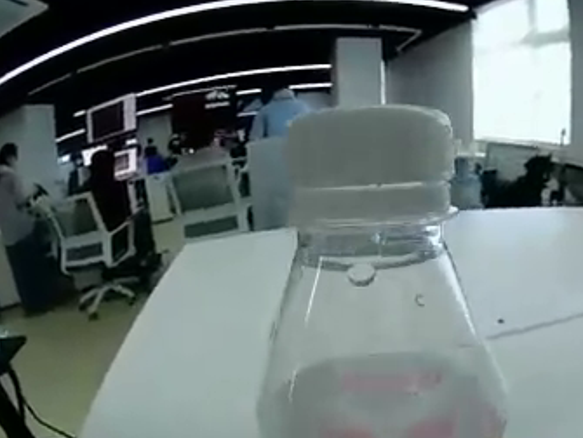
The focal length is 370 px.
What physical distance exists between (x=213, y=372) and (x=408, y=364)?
371 mm

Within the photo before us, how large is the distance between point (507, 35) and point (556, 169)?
1.864 m

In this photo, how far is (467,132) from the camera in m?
4.153

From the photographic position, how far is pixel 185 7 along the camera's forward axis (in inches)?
132.36

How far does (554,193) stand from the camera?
2380 mm

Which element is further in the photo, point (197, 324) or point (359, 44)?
point (359, 44)

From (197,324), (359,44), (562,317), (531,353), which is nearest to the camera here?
(531,353)

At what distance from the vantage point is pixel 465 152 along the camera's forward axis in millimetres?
3134

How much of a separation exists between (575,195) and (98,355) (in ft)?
11.487

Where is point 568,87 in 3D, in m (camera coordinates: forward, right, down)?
(2.458, 2.299, -1.335)

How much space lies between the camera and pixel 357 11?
4.461 metres

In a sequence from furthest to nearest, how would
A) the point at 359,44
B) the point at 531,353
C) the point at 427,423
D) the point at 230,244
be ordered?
the point at 359,44 → the point at 230,244 → the point at 531,353 → the point at 427,423

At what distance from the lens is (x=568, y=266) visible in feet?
1.725

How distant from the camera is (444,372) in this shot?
0.058m

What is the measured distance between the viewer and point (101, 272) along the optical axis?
2.713 metres

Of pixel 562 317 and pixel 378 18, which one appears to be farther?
pixel 378 18

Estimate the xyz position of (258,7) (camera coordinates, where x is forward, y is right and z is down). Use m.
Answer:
(4.199, -0.572, -2.734)

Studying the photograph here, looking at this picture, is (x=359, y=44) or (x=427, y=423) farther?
(x=359, y=44)

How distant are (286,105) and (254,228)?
1500 mm

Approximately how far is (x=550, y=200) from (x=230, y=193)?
2.317 m

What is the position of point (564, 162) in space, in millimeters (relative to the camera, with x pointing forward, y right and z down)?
(2251, 2027, -551)

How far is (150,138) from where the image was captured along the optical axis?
5572mm

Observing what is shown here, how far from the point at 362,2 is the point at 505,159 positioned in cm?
301.5
